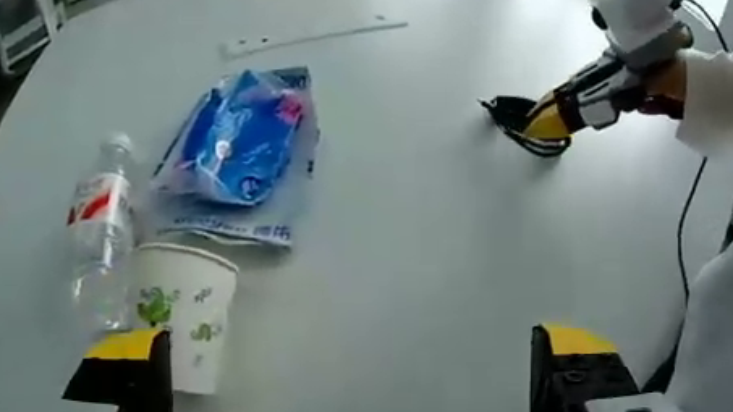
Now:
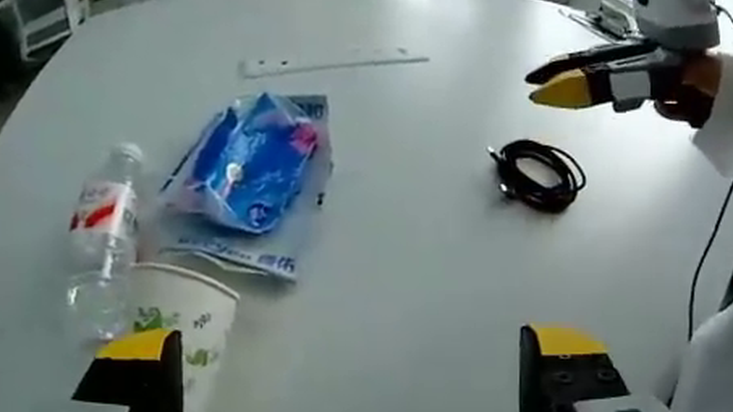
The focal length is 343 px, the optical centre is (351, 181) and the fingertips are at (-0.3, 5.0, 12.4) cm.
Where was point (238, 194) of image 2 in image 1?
[229, 170]
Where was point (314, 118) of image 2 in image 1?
[298, 89]
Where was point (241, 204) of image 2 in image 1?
[233, 179]
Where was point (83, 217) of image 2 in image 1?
[80, 210]
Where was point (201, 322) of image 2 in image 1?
[202, 296]
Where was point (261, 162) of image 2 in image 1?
[249, 136]
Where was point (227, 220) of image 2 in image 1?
[220, 196]
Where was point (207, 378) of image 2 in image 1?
[213, 352]
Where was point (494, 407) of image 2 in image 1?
[497, 377]
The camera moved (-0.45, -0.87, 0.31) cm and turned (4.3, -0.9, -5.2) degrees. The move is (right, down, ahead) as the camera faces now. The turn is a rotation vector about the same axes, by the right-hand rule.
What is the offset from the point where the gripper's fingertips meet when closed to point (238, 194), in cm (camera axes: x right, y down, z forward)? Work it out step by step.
In image 1: (229, 170)
Lens distortion: small
Without the rotation = (229, 170) rotated by (-4.3, 0.9, 5.2) degrees = (235, 185)
Disparity in y = 185 - 194 = -9 px, too small to triangulate
Depth ≈ 26.1 cm
Right of the camera ≈ -8.9 cm
Down from the camera ≈ 1.0 cm
From the fingertips = (right, down, depth) - fingertips = (-8.9, 1.0, 26.1) - (-0.3, 5.0, 12.4) = (-8.6, -4.0, 13.7) cm
Would closing now pinch that exact spot? no
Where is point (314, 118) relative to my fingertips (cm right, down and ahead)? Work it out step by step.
In image 1: (298, 89)
Lens distortion: small
Without the rotation = (298, 89) rotated by (-4.3, 0.9, 5.2) degrees = (312, 112)
Disparity in y = 112 - 118 = -6 px, too small to triangulate
Depth ≈ 35.1 cm
Right of the camera = (x - centre x) · depth / focal length = (314 - 351) · 35.1 / 343 = -3.8 cm
Down from the camera = (y - centre y) · depth / focal length = (118 - 181) · 35.1 / 343 = -6.4 cm
From the fingertips = (right, down, depth) - fingertips = (-3.8, -6.4, 35.1) - (-0.3, 5.0, 12.4) = (-3.5, -11.4, 22.7) cm
Would closing now pinch that exact spot? no
